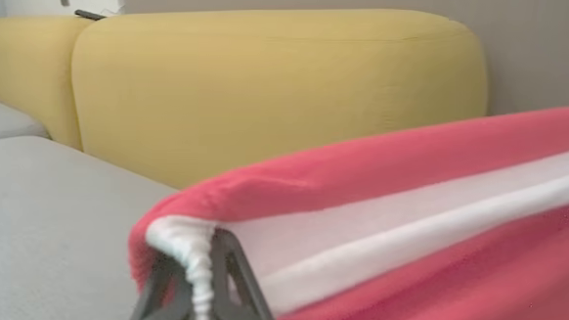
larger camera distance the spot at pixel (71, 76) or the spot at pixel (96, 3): The spot at pixel (96, 3).
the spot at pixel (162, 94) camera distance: 107.0 centimetres.
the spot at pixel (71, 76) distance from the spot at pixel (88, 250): 93.7 centimetres.
